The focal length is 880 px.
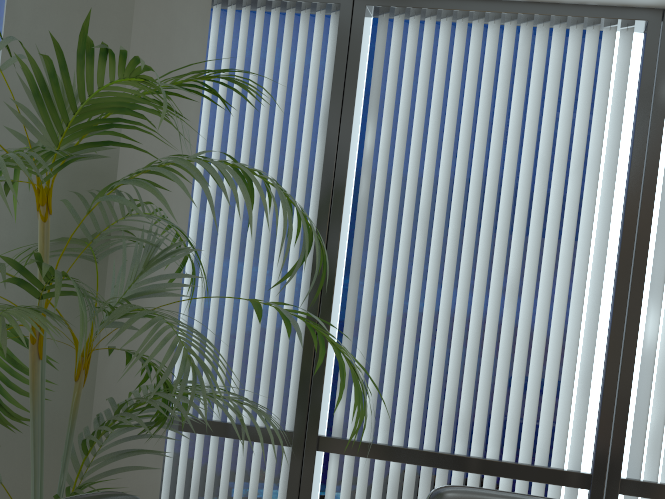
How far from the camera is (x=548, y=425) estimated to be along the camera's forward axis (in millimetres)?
4285

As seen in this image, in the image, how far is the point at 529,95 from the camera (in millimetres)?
4482

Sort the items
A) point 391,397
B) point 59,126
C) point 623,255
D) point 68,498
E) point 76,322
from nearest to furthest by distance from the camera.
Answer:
point 68,498
point 59,126
point 76,322
point 623,255
point 391,397

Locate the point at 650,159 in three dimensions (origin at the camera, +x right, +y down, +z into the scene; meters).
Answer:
(1.52, -0.43, 4.19)

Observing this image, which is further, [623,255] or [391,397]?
[391,397]

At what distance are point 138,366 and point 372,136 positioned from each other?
165 centimetres

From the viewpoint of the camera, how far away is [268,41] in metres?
4.84

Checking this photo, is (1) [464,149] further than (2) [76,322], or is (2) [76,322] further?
(1) [464,149]

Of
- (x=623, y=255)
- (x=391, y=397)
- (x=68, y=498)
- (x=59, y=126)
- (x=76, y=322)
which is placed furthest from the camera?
(x=391, y=397)

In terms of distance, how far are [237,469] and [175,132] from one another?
5.82 ft

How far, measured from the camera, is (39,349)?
283 cm

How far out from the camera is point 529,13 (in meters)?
4.39

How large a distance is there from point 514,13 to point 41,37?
220cm

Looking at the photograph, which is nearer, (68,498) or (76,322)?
(68,498)

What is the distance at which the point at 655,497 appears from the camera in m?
4.06

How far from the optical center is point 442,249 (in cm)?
455

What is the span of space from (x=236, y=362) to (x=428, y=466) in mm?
1167

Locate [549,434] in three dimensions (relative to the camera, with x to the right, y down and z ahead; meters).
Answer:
(1.08, 0.92, 4.27)

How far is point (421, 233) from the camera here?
14.9 ft

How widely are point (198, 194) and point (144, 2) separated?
112cm

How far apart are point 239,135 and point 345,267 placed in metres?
0.92

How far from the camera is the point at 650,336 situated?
4217mm

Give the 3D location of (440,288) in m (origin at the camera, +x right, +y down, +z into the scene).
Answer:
(0.56, 0.20, 4.53)
